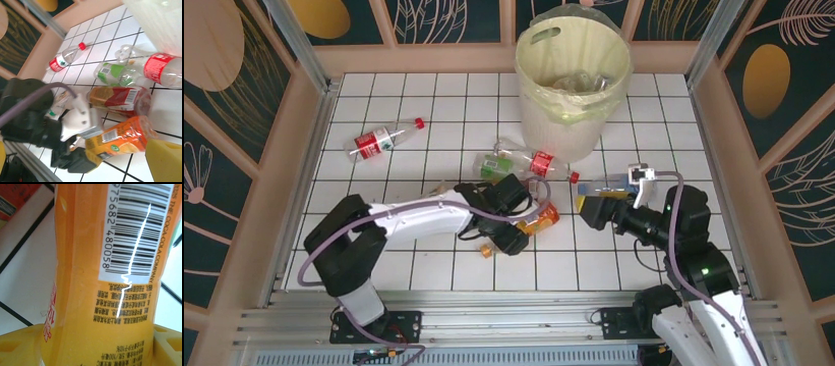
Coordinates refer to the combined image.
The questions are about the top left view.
Does the green-label bottle located at (113, 73) lie closer than 10cm to the tips of the claw?
(1) No (2) Yes
Answer: 1
Test item: indicate whether the red-label bottle located at (161, 69) is located left or right of the gripper.
(1) left (2) right
Answer: 2
Is the red-and-gold bottle located at (117, 99) leftward or rightward of the gripper?
(1) left (2) right
Answer: 2
